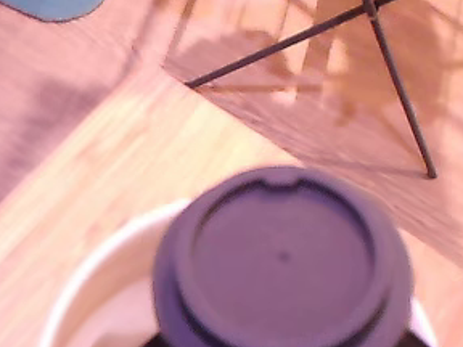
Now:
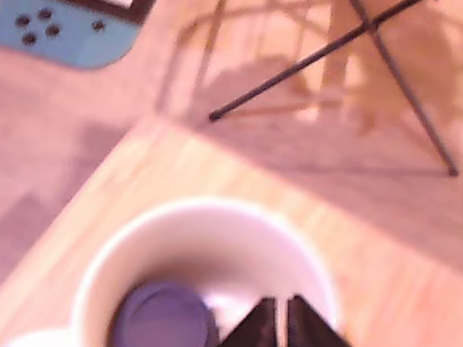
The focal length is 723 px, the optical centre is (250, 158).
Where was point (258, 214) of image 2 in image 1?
hidden
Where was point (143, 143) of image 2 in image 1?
[139, 104]
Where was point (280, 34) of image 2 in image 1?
[264, 8]
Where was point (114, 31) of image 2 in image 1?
out of view
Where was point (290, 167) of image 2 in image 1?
hidden
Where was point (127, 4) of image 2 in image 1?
out of view
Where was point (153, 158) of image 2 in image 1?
[151, 123]
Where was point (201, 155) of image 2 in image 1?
[215, 126]
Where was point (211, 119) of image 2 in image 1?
hidden
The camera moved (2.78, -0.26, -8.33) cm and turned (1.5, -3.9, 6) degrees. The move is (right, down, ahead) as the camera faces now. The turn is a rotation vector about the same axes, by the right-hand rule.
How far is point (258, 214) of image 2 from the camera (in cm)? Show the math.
Match in image 1: hidden, so can't triangulate
Depth ≈ 24.1 cm
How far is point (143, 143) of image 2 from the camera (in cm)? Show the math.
Match in image 1: (139, 104)
Lens distortion: small
With the camera's turn undone = (139, 104) rotated by (-1.5, 3.9, -6) degrees = (185, 133)
Disparity in x = 185 - 143 = 42 px
Pixels from centre = 185 - 250 = -65 px
Depth = (focal length · move right - pixels from centre · move ahead) / disparity = (723 · 2.78 - (-65) · (-8.33)) / 42 = (2009.94 - 541.45) / 42 = 1468.49 / 42 = 35.0 cm
